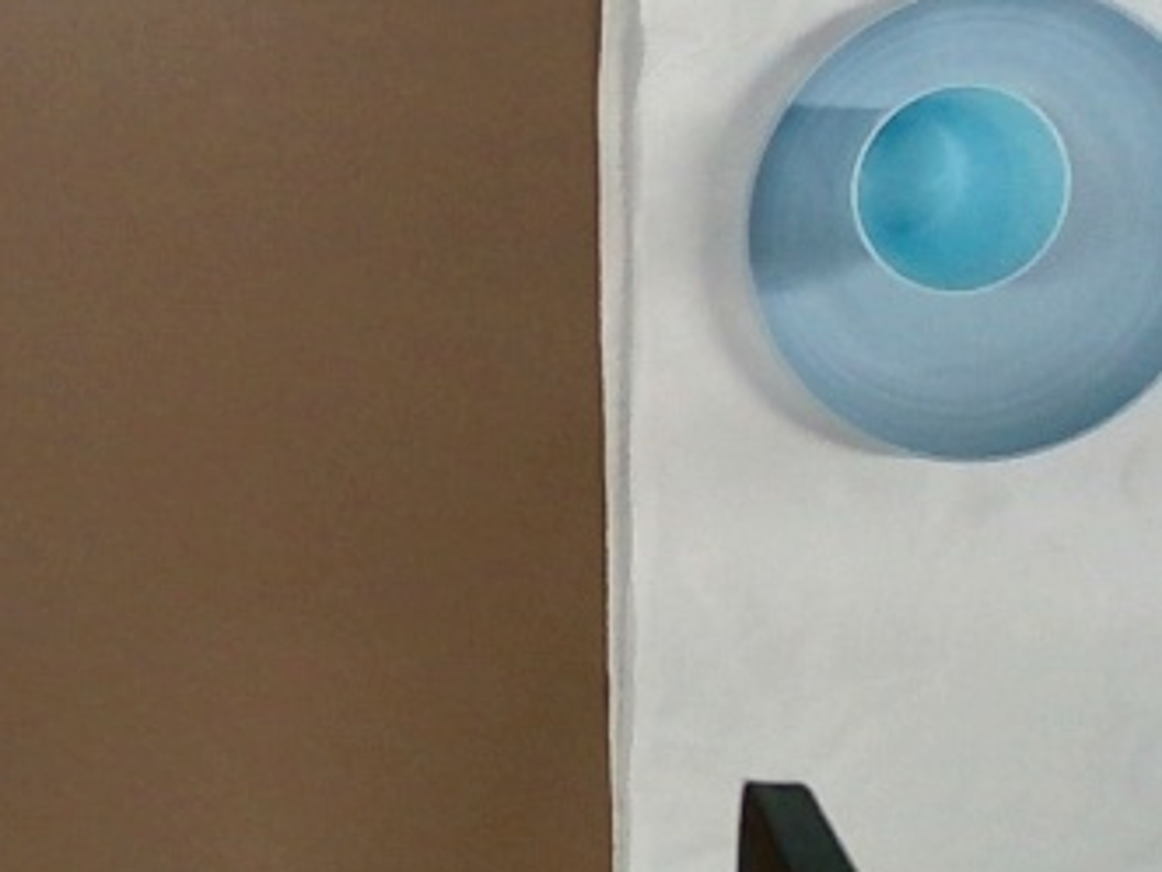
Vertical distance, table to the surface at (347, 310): 0 cm.
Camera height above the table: 58 cm.
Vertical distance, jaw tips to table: 43 cm.
